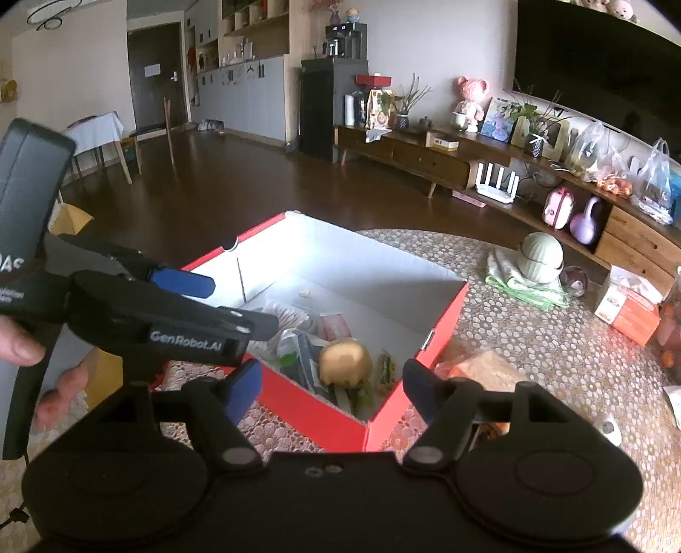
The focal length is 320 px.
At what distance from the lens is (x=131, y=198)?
2166 mm

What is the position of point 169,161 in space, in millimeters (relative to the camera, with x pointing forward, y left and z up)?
(2841, 1757, 1366)

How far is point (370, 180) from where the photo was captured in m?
2.192

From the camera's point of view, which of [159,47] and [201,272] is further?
[159,47]

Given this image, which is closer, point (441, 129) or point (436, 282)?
point (436, 282)

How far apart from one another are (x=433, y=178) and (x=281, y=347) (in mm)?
1803

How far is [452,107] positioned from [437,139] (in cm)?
36.3

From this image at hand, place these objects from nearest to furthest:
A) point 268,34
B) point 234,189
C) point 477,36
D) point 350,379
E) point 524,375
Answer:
point 350,379 < point 524,375 < point 477,36 < point 234,189 < point 268,34

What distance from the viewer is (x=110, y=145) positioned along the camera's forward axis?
2.865 meters

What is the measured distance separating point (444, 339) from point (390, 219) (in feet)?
4.906

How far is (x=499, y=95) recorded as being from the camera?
1.471 meters

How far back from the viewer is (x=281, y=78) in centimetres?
242.1

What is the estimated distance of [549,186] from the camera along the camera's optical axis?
59.16 inches

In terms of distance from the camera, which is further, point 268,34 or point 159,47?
point 159,47

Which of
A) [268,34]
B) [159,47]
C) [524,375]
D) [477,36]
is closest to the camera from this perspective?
[524,375]

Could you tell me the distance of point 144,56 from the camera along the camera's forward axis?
327.6 centimetres

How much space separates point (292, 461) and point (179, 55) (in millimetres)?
5854

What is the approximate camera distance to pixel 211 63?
3389 millimetres

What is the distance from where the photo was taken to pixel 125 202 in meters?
2.096

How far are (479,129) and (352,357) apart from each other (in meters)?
1.961

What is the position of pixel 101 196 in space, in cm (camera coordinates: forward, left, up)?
(227.1, 216.6, 87.7)

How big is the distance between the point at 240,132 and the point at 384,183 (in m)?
2.256

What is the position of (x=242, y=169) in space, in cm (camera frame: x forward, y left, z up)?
(245.2, 77.1, 101.2)
